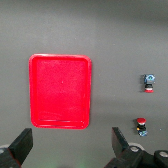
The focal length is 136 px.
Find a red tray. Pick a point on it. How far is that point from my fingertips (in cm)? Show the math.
Where the fingertips would meet: pixel (72, 136), depth: about 16.4 cm
Red tray: pixel (59, 90), depth: about 62.0 cm
Forward = object depth - fingertip depth = 62.0 - 16.4 = 45.6 cm
Right of the fingertips: about -8.8 cm
Down from the fingertips: about -3.8 cm
Total distance = sqrt(forward^2 + right^2 + down^2) = sqrt(45.6^2 + (-8.8)^2 + (-3.8)^2) = 46.6 cm
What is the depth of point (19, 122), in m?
0.654
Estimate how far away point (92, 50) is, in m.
0.586
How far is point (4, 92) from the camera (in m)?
0.629
